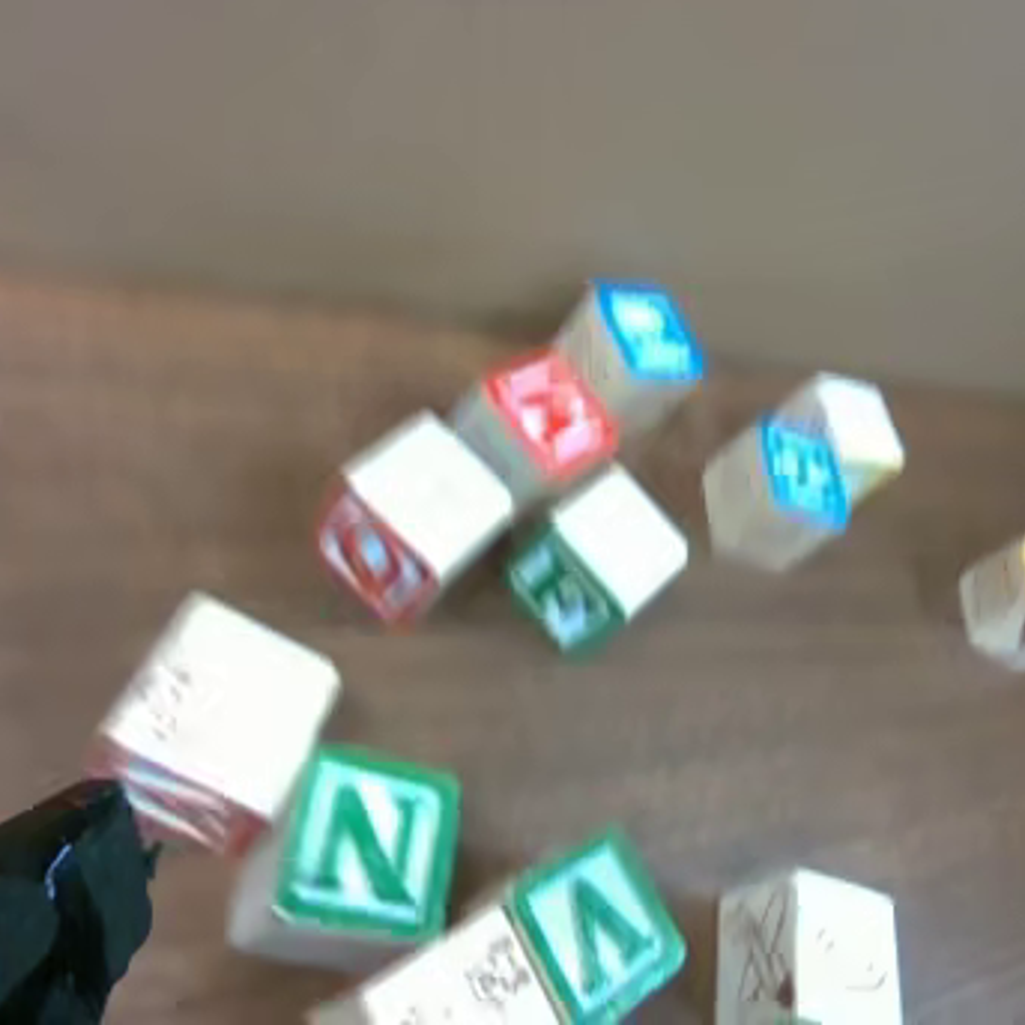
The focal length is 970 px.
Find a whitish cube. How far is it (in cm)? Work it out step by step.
Pixel: (802, 945)
Endpoints: (718, 945), (897, 945)
Size in the image = 897 - 718 = 179 px
Real size: about 4.1 cm
Depth = focal length * real size / size in the image = 970 * 4.1 / 179 = 22.2 cm
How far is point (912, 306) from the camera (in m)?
0.37
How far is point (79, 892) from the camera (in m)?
0.09
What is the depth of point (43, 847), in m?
0.08
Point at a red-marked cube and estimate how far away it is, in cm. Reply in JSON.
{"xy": [219, 721], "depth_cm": 16.8}
